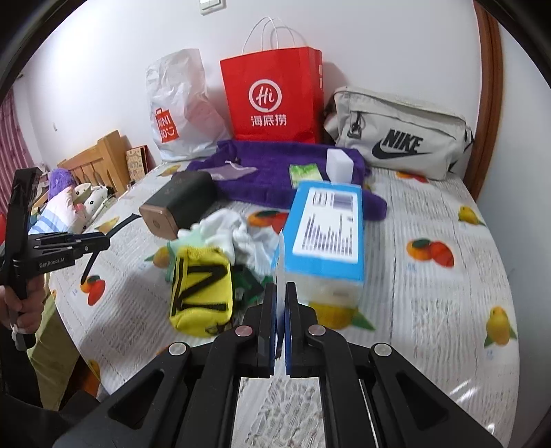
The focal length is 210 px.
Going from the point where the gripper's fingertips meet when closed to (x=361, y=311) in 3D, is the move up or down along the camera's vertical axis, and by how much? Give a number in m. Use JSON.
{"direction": "down", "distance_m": 0.047}

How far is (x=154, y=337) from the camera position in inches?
7.70

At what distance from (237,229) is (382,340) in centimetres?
22.3

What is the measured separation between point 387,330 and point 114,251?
0.442 metres

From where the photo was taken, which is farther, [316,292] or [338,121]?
[338,121]

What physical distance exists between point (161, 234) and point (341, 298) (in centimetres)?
29.0

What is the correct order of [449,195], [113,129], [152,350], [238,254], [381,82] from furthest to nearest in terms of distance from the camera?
1. [113,129]
2. [381,82]
3. [449,195]
4. [238,254]
5. [152,350]

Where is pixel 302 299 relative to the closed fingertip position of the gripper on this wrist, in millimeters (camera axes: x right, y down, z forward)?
(23, 33, 90)

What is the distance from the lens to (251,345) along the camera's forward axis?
0.242ft

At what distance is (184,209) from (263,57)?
15.02 inches

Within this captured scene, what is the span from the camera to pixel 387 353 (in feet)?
0.199

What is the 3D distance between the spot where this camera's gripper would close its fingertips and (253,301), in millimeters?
98

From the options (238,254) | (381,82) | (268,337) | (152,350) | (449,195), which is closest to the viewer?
(268,337)

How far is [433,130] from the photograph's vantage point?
13.18 inches

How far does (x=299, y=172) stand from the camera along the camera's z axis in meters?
0.378

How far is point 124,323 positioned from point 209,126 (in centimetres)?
49.7

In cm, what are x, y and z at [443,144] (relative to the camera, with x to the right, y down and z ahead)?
(36.4, -19.9, 33.5)

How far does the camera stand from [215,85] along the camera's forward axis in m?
0.534

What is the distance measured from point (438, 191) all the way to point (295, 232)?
36.9 centimetres

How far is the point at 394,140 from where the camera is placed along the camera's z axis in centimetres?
37.4

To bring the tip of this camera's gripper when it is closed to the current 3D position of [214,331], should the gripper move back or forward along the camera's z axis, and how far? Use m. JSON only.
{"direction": "forward", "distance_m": 0.061}

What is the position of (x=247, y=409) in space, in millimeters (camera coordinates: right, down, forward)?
(-29, 157, 140)

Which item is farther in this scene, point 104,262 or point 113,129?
point 113,129

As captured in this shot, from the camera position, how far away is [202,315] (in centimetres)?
18.4

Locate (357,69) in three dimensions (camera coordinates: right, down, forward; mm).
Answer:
(202, -431, 403)

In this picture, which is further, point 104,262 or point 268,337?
point 104,262

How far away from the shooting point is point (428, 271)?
228mm
